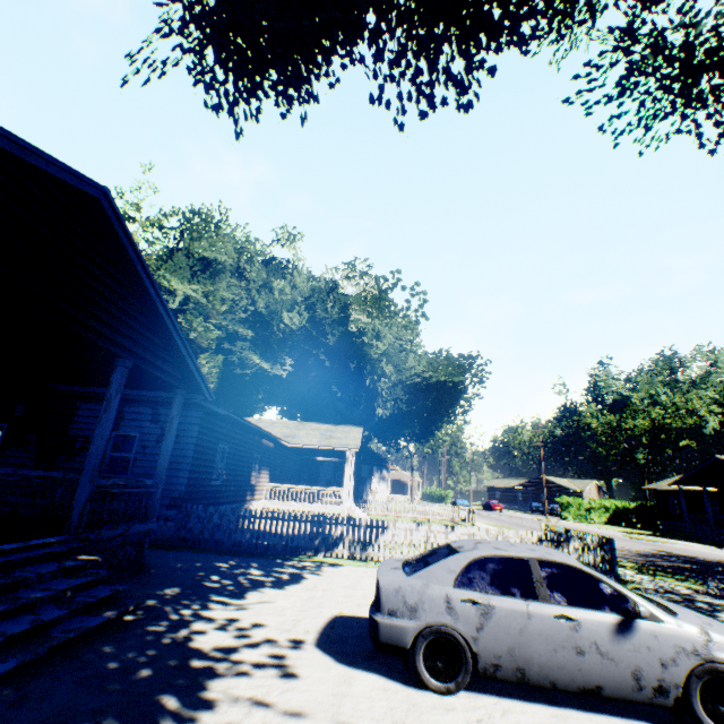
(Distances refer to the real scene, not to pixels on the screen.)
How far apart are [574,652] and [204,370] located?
28.1m

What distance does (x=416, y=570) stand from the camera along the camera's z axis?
505 cm

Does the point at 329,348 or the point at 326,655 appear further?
the point at 329,348

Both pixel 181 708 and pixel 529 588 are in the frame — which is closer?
pixel 181 708

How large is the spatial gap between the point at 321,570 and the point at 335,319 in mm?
22448

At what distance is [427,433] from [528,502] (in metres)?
53.6

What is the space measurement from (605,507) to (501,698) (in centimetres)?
5147

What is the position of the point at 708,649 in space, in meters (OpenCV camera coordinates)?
(3.92, 3.25, 4.09)

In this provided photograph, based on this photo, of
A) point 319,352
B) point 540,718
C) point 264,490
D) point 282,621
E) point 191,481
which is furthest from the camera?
point 319,352

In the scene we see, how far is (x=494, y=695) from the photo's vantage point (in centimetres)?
443

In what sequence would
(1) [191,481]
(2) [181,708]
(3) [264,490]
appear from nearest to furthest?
(2) [181,708] < (1) [191,481] < (3) [264,490]

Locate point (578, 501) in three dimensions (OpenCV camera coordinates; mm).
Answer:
(26817, 17295, 44812)

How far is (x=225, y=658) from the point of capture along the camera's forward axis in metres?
4.82

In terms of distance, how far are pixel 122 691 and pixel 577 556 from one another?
12658 millimetres

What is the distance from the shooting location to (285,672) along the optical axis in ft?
15.1

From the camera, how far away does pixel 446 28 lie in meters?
8.44

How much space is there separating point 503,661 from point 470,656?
40cm

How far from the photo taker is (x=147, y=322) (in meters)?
8.32

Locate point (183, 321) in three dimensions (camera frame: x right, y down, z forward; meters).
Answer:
(-13.21, -2.98, 26.84)

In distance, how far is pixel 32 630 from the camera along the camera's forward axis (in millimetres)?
4672

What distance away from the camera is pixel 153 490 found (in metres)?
9.05

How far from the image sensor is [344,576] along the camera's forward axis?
379 inches

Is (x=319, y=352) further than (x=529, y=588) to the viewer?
Yes
